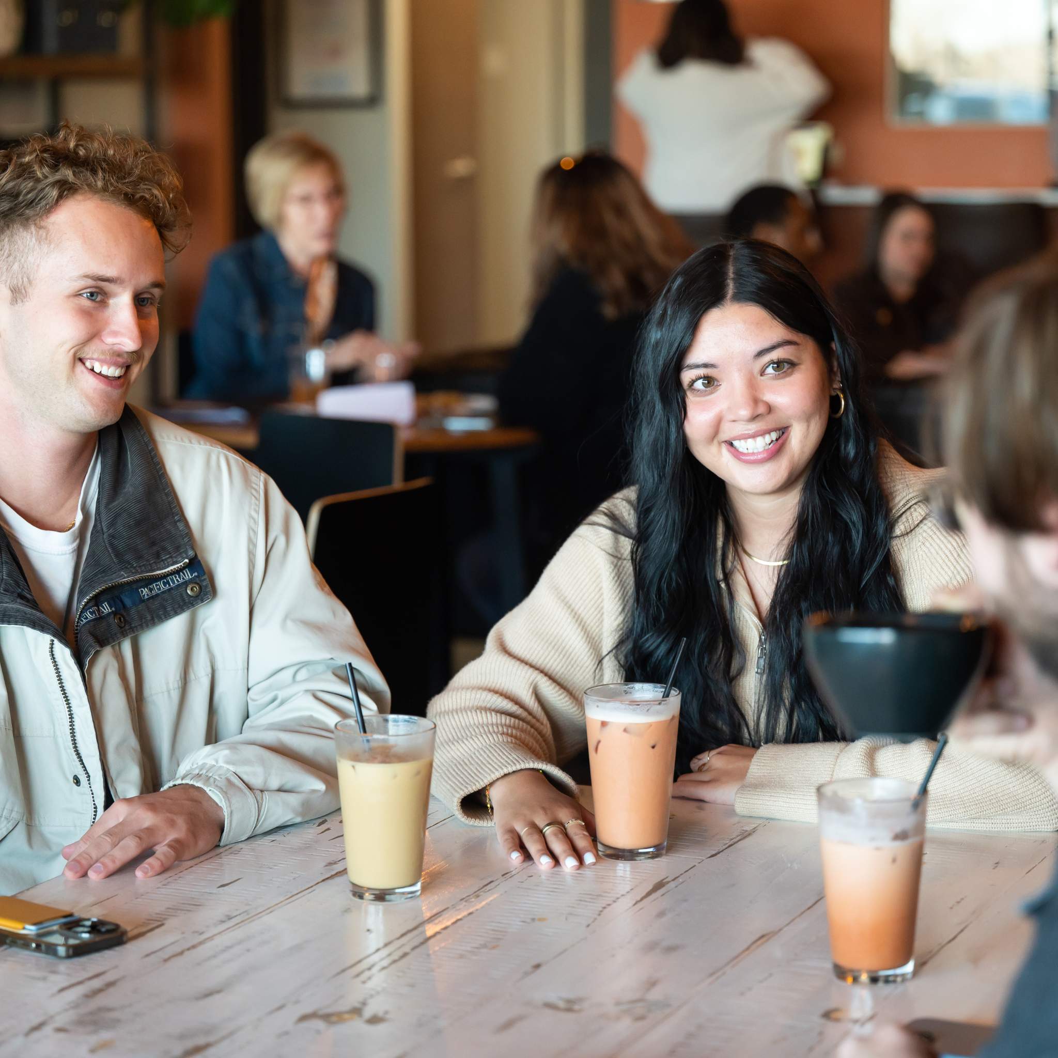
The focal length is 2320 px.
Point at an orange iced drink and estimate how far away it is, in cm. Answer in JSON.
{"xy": [872, 876], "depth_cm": 183.1}
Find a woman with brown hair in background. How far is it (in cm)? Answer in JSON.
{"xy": [582, 336], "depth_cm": 386.1}
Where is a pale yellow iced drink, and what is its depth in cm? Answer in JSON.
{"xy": [385, 802], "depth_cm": 196.0}
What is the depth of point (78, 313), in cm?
230.0
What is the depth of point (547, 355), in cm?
388.2
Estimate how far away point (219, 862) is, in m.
2.042
